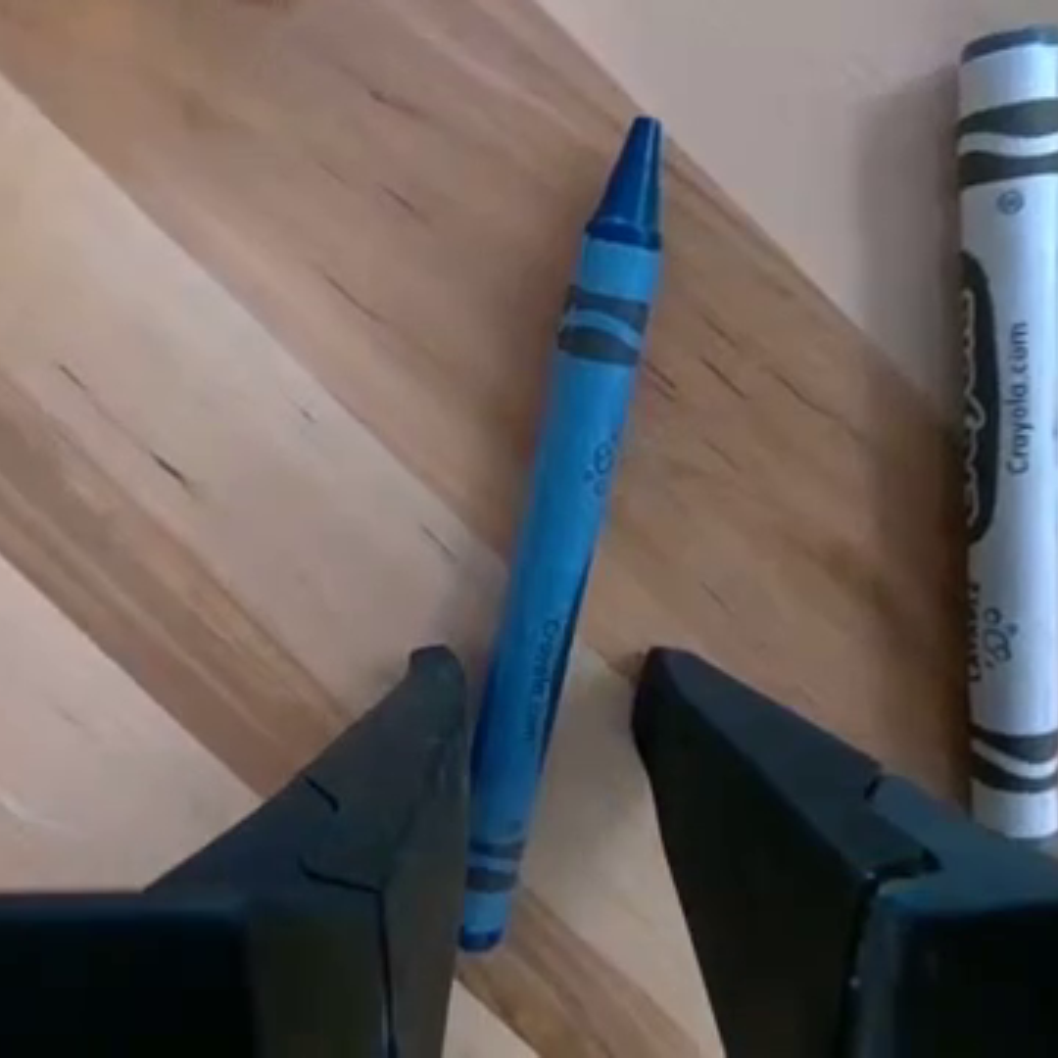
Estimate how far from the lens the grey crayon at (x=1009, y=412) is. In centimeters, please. 8.4 cm
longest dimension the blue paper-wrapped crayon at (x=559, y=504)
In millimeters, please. 86 mm
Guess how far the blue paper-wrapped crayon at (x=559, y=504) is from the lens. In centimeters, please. 9.1 cm
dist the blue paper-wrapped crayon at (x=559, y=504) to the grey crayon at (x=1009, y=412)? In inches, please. 1.6 in
